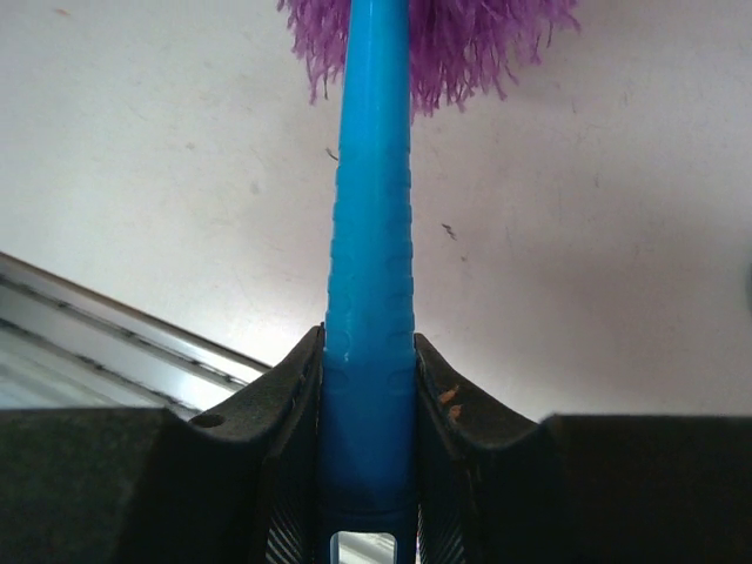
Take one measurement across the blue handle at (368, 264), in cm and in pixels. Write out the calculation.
Actual span ≈ 1.9 cm
Opposite edges: (331, 264), (410, 265)
Span in pixels = sqrt((410 - 331)^2 + (265 - 264)^2) = 79 px
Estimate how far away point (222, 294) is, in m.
0.295
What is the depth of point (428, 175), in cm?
26.6
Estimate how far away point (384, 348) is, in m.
0.107
